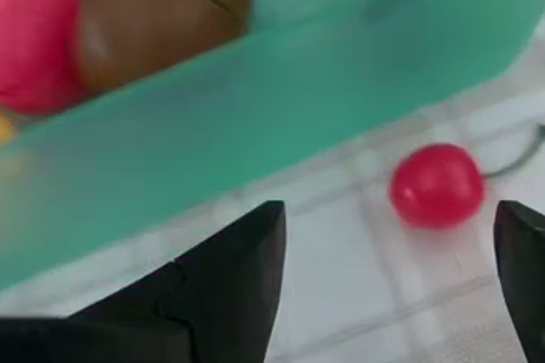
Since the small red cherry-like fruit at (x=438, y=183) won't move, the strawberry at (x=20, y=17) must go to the right in the image to meet it.
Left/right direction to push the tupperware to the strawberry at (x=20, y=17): left.
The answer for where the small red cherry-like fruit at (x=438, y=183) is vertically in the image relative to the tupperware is down.
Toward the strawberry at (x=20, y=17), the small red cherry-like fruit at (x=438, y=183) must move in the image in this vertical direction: up.
